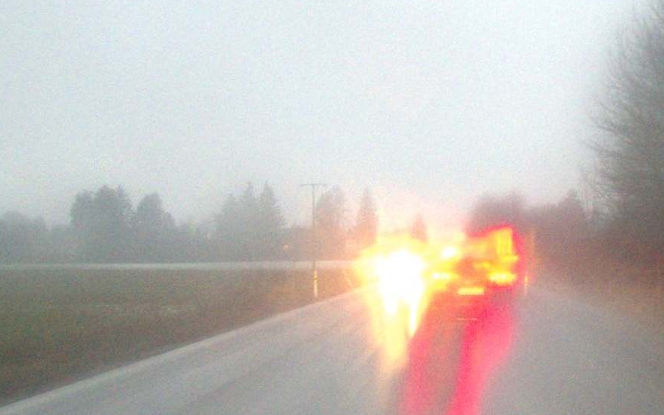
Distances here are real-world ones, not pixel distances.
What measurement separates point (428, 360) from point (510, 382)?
5.36ft

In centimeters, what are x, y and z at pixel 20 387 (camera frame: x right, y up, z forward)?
(-408, -228, 1672)

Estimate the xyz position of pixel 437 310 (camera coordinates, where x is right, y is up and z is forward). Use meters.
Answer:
(2.02, -1.86, 23.31)

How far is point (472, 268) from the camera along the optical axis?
76.4ft

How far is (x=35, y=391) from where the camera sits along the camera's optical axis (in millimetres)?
16514

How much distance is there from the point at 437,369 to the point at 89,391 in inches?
348

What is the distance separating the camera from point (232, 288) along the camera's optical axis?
206 ft

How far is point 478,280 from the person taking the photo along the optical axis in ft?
76.0

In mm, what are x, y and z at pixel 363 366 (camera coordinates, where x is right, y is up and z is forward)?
(442, -2146, 17260)

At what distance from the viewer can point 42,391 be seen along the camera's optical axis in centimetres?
1593

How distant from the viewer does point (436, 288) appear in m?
23.3

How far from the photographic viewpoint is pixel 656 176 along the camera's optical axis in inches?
1509

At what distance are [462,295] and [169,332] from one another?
261 inches

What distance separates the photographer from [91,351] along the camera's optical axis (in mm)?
22613

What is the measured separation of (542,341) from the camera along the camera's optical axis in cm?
2299
